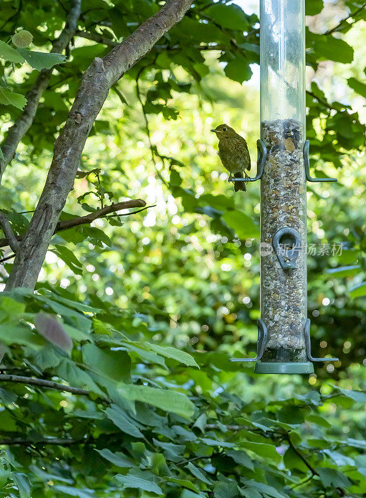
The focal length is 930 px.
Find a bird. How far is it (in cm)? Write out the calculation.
Pixel: (233, 154)
Edge pixels: (223, 124), (245, 190)
Apparent size = sqrt((245 - 223)**2 + (190 - 124)**2) = 70 px
Physical size ~ 11.5 cm
Distance from the camera = focal length * physical size / apparent size = 930 * 11.5 / 70 = 152.8 cm
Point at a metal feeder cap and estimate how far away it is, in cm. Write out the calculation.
Pixel: (284, 367)
Edge pixels: (255, 367), (313, 367)
Apparent size = 313 - 255 = 58 px
Physical size ~ 8.7 cm
Distance from the camera = focal length * physical size / apparent size = 930 * 8.7 / 58 = 139.5 cm
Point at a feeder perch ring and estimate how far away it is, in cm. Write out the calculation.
Pixel: (289, 253)
Edge pixels: (285, 226), (288, 269)
Apparent size = sqrt((288 - 285)**2 + (269 - 226)**2) = 43 px
Physical size ~ 6.8 cm
Distance from the camera = focal length * physical size / apparent size = 930 * 6.8 / 43 = 147.1 cm
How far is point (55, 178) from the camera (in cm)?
107.1
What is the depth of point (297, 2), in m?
1.515
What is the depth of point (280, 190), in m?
1.525
